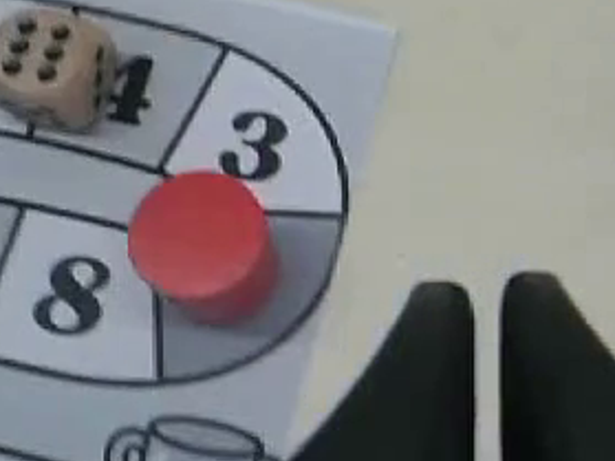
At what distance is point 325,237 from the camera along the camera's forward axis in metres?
0.34

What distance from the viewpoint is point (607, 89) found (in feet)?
1.12

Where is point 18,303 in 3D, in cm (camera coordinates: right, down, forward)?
(-8.3, 2.0, 33.5)

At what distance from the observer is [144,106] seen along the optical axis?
0.35m

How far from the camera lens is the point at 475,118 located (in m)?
0.34

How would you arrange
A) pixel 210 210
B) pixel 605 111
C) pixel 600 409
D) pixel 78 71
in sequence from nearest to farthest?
pixel 600 409 < pixel 210 210 < pixel 78 71 < pixel 605 111

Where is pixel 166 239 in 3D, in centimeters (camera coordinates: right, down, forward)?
(-3.5, 0.2, 28.1)

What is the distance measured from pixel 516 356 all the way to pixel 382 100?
0.25 m

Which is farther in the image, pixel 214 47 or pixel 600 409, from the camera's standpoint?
pixel 214 47

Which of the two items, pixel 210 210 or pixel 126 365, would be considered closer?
pixel 210 210

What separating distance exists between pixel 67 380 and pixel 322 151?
9.9 centimetres

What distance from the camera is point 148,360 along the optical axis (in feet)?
1.08

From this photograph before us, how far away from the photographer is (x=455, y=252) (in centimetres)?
33.3

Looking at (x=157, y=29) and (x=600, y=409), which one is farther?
(x=157, y=29)

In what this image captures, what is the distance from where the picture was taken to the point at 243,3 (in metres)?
0.35

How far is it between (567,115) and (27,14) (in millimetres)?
167

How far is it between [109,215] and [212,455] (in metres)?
0.08

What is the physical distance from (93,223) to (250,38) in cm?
7.5

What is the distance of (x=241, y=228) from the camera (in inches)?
11.06

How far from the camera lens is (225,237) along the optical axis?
0.921 feet

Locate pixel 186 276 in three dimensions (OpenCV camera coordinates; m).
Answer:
(-0.030, 0.011, 0.279)

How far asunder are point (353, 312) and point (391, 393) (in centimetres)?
23.9

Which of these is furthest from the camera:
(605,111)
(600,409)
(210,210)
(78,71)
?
(605,111)
